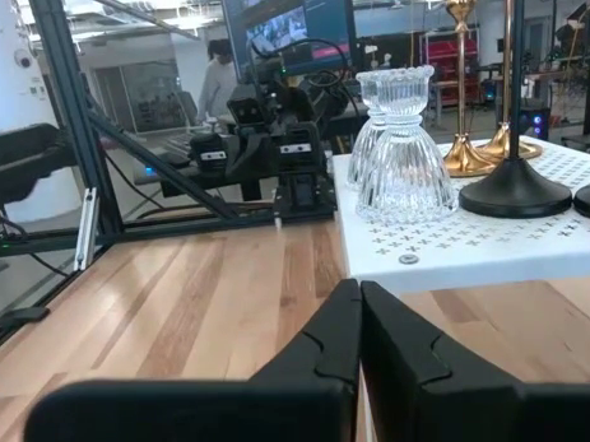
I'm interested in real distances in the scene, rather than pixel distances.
Say how far the spot at (289, 27) is from the spot at (570, 206). 41.5 inches.
Which is nearer in depth, the spot at (384, 22) or the spot at (176, 177)? The spot at (176, 177).
Checking: how far is the spot at (501, 206) from my camera right now? 9.4 inches.
Under 100 inches from the camera, the spot at (147, 40)? Nope.
Find which of the spot at (269, 353) and the spot at (289, 27) lies farther from the camera. The spot at (289, 27).
Find the distance between the spot at (570, 206) and the camera. 9.5 inches.
how far apart the spot at (269, 353) and the spot at (501, 206) 10.3 inches.
How far apart, point to point, are the spot at (384, 22) and the spot at (147, 40)? 99.8 inches.
